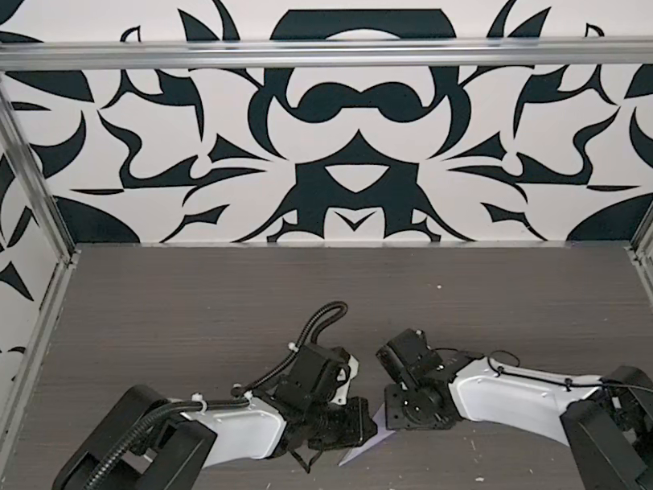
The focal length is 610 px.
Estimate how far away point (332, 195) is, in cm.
118.7
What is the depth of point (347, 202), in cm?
120.6
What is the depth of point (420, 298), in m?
1.21
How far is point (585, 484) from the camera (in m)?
0.54
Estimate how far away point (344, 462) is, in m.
0.94
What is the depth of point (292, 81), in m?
1.02
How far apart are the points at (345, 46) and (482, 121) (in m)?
0.29
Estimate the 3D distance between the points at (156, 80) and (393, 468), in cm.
73.8
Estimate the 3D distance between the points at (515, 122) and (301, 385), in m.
0.64
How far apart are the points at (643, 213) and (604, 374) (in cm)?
80.1
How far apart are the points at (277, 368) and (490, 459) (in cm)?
38.8
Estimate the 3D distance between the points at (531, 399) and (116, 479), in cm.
39.0
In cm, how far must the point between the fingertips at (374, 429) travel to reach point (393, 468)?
6.6
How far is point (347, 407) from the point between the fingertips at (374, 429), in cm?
10.6
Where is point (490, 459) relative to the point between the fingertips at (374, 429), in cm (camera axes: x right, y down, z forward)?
18.2, 4.6, -0.3
